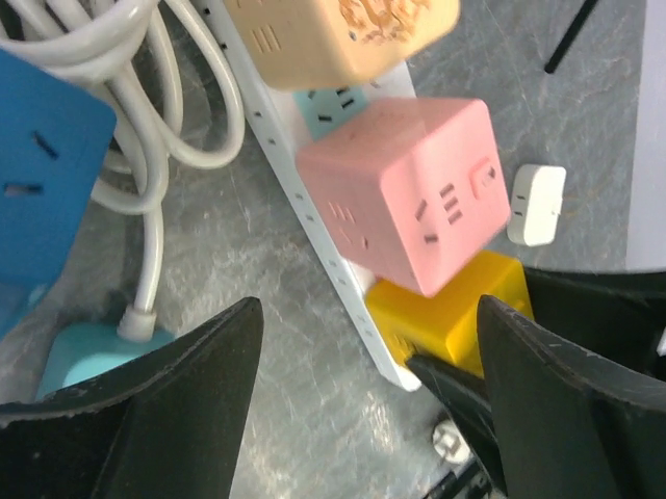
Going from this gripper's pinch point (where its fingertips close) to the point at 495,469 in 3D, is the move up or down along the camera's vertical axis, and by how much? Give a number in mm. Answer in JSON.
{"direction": "down", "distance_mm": 85}

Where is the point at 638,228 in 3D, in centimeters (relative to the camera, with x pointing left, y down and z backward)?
(-39.1, -2.7, -54.1)

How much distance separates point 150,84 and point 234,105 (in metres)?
0.03

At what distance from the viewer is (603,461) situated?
0.212 ft

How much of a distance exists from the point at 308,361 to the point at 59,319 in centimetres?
12.8

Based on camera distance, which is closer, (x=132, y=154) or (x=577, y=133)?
(x=132, y=154)

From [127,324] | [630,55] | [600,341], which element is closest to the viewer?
[127,324]

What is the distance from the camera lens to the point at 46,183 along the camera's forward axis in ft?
0.37

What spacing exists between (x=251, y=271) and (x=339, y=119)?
0.09m

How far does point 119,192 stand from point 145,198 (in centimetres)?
1.2

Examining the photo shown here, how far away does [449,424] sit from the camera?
0.36 m

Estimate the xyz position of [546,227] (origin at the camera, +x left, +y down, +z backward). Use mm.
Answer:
(-179, -19, -361)

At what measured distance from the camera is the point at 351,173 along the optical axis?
164mm

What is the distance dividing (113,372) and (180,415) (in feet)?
0.05

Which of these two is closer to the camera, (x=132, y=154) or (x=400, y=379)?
(x=132, y=154)

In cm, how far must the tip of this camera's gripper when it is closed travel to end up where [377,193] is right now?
3.9

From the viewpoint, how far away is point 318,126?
20.0 centimetres

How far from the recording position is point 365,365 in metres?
0.30

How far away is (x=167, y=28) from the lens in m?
0.18

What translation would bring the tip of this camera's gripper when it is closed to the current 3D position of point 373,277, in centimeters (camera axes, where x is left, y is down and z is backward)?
(-1.0, -0.4, -9.0)

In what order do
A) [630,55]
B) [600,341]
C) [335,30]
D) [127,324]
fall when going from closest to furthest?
[335,30] < [127,324] < [600,341] < [630,55]

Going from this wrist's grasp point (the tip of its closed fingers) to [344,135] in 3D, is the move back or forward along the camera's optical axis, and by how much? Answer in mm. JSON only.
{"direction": "forward", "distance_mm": 42}

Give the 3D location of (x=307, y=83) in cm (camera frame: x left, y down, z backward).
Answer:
(0.8, -5.7, -15.5)

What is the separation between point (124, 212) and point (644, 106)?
547mm

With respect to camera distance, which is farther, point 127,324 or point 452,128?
point 127,324

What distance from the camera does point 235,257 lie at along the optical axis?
0.22 metres

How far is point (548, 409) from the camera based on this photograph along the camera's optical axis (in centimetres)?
8.5
